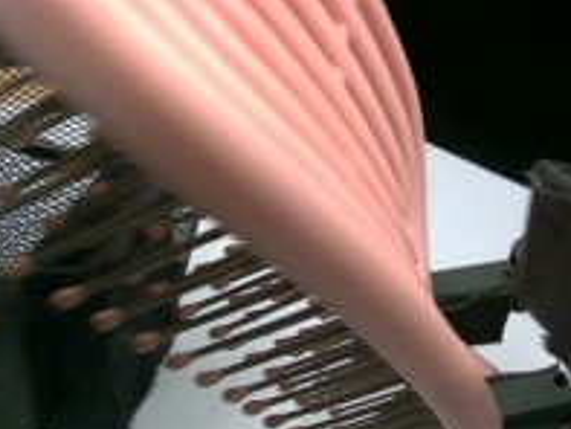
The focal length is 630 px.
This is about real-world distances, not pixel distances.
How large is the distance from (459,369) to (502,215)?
405 mm

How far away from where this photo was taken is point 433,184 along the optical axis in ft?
1.57

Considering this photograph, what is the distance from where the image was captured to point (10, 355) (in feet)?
0.24

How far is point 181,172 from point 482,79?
3.853ft

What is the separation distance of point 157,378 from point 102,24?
214 millimetres

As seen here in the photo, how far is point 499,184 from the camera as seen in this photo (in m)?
0.52

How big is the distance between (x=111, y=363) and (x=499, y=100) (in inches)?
45.30

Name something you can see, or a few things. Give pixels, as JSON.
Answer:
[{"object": "little brown bristles", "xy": [276, 346]}]

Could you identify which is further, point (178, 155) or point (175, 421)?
point (175, 421)

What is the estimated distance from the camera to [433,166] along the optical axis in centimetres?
51.1

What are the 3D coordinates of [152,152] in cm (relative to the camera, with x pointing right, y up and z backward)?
(-1.1, 0.5, -5.1)

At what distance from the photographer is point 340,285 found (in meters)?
0.07

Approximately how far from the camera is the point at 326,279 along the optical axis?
62 millimetres

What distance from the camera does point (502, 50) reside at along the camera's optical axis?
3.643 ft

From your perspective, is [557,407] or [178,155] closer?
[178,155]

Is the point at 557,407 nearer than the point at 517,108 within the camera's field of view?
Yes

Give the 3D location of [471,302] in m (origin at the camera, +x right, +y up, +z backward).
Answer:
(0.044, -0.021, -0.147)

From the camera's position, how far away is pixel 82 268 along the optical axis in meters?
0.08
